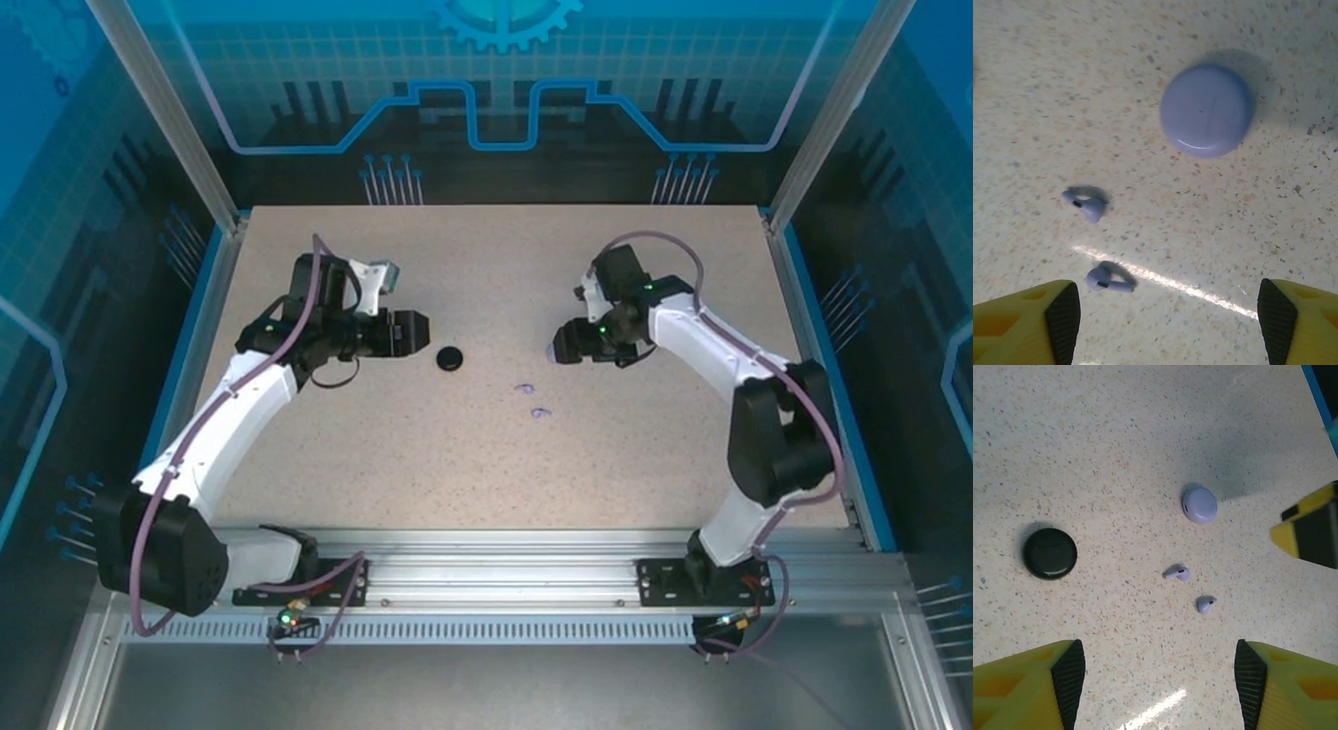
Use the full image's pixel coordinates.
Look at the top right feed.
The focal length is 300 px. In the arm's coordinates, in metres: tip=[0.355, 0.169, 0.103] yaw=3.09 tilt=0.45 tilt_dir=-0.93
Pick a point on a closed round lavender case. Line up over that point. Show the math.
Closed round lavender case: at (1207, 109)
Where the gripper would land: (1213, 222)
Offset right in the image ≈ 0.000 m
Offset up in the image ≈ 0.064 m
Image right, in the arm's axes = (cos(yaw), sin(yaw)) = (cos(3.09), sin(3.09)) = (-0.999, 0.052)
Image up, in the arm's axes = (-sin(yaw), cos(yaw)) = (-0.052, -0.999)
Move = offset right · image right + offset up · image up = 0.000 · (-0.999, 0.052) + 0.064 · (-0.052, -0.999) = (-0.003, -0.064) m
Target = tip + move = (0.355, 0.169) + (-0.003, -0.064) = (0.352, 0.105) m
Distance to move = √((-0.003)² + (-0.064)²) = 0.064 m
Lined up before moving (within 0.02 m)? 0.064 ≥ 0.02, so no
